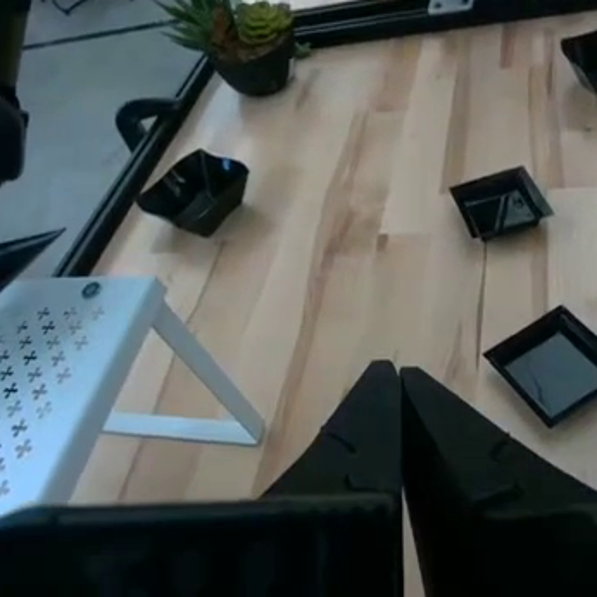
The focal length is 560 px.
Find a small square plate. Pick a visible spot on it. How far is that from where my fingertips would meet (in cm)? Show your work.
Where the fingertips would meet: at (405, 389), depth ≈ 11.0 cm
Small square plate: at (553, 361), depth ≈ 34.2 cm
Forward = object depth − fingertip depth = 34.2 − 11.0 = 23.2 cm
Right of the fingertips ≈ 11.2 cm
Down from the fingertips ≈ 2.4 cm
Distance = √(forward² + right² + down²) = √(23.2² + 11.2² + 2.4²) = 25.9 cm
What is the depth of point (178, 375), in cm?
41.7
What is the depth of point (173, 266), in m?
0.496
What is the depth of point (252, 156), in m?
0.575
